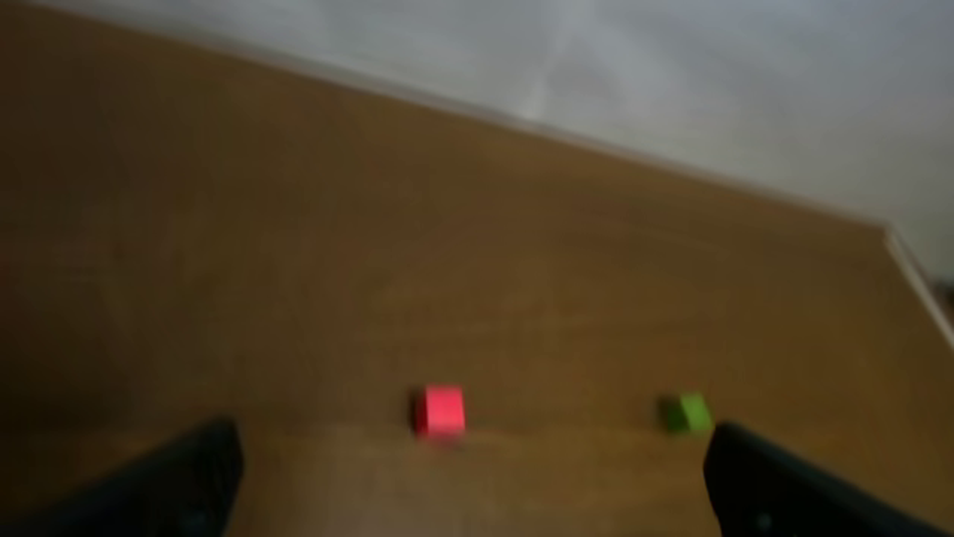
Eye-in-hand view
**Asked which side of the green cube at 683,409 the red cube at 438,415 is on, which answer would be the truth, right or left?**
left

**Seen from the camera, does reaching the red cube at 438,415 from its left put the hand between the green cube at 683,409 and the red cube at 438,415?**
no

